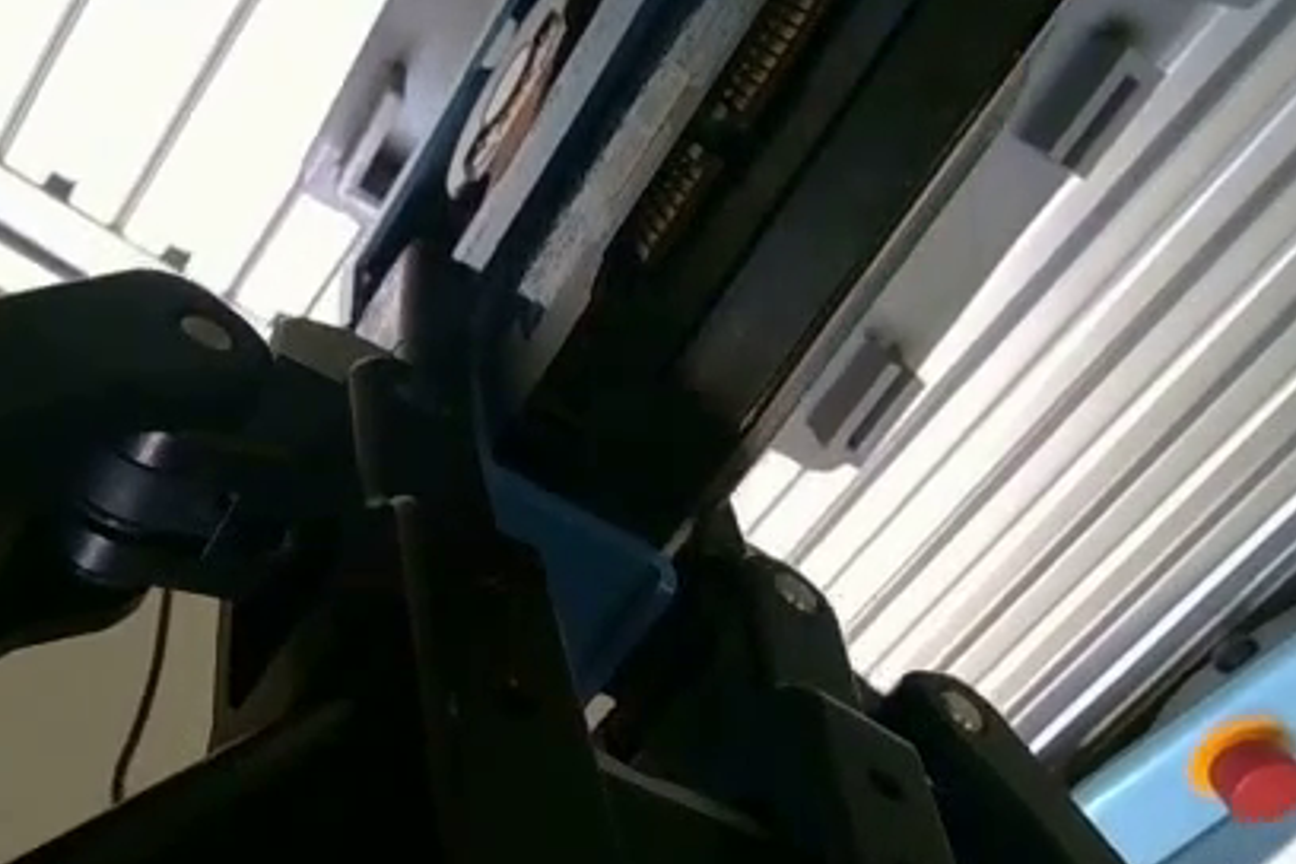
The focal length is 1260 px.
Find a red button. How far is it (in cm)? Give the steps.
Pixel: (1262, 783)
Endpoints: (1229, 809), (1286, 753)
Size in the image = sqrt((1286 - 1229)^2 + (809 - 753)^2) = 80 px
True size ≈ 2.7 cm
Depth = focal length * true size / size in the image = 1260 * 2.7 / 80 = 42.5 cm
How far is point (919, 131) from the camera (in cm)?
11.9
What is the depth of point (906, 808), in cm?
9.3
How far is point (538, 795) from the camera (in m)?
0.077
